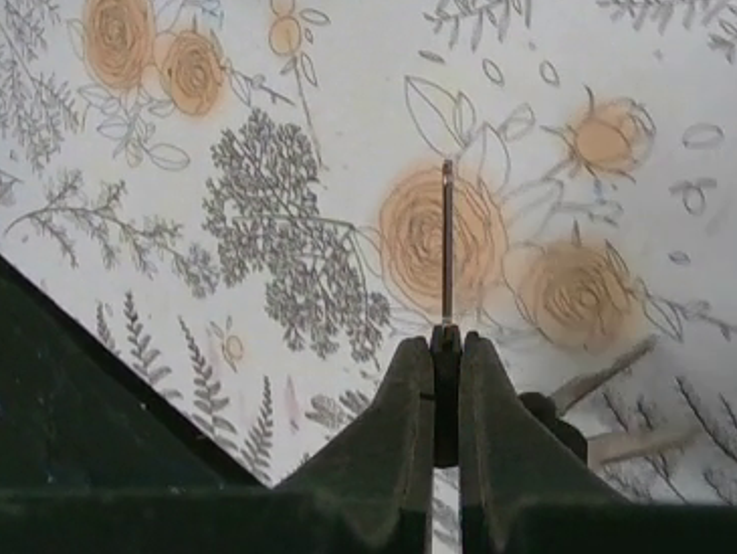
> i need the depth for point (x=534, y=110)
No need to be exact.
approx. 0.19 m
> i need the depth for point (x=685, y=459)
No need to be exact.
approx. 0.18 m
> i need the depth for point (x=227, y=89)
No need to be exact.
approx. 0.25 m
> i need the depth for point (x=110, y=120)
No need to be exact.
approx. 0.29 m
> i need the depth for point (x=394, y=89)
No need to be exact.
approx. 0.21 m
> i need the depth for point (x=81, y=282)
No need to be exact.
approx. 0.32 m
